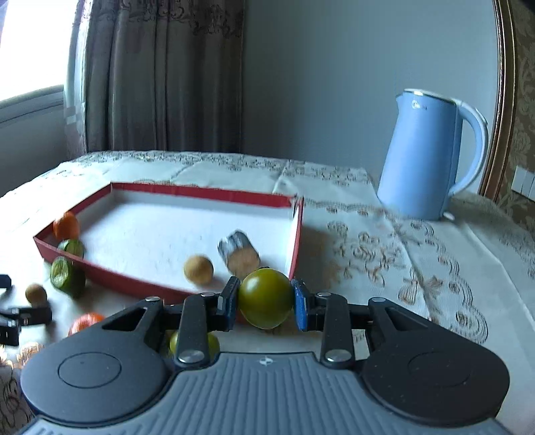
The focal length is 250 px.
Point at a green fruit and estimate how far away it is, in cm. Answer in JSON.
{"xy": [266, 292], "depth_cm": 11.6}
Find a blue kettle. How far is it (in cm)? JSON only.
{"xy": [417, 184], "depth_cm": 38.0}
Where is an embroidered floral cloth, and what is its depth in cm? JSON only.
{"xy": [463, 271], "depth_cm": 26.1}
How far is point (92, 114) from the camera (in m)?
0.675
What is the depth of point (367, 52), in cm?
86.6
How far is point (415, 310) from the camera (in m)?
0.209
